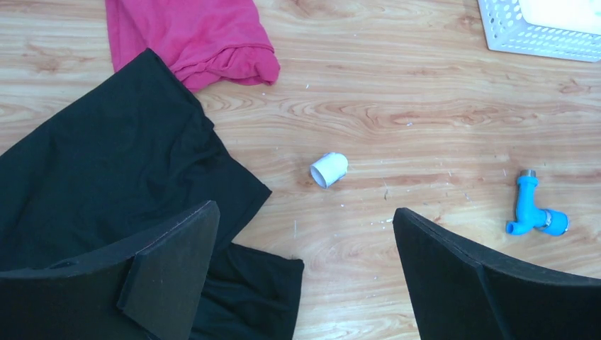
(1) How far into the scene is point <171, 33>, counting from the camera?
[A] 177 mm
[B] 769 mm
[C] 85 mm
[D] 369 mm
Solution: D
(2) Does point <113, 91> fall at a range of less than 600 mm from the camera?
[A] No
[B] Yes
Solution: B
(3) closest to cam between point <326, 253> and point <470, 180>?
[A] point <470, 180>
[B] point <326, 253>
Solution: B
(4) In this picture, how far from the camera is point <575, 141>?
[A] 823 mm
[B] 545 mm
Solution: B
